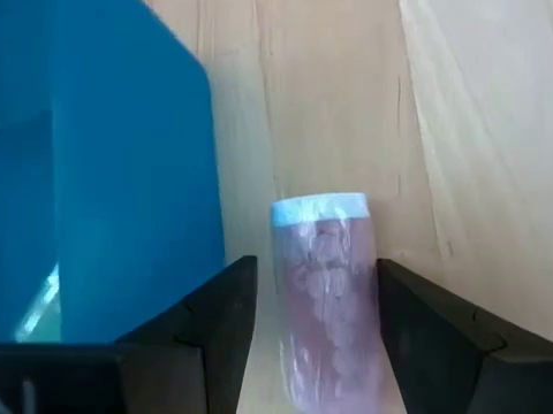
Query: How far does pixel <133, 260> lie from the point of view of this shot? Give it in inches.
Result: 3.2 inches.
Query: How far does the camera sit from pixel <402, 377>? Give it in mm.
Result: 85 millimeters.
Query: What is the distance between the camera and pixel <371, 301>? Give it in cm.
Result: 9.6 centimeters.
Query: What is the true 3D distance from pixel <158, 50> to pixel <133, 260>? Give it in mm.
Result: 60 millimeters.
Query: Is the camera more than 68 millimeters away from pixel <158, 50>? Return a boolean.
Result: True
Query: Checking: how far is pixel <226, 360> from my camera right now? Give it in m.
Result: 0.069 meters.
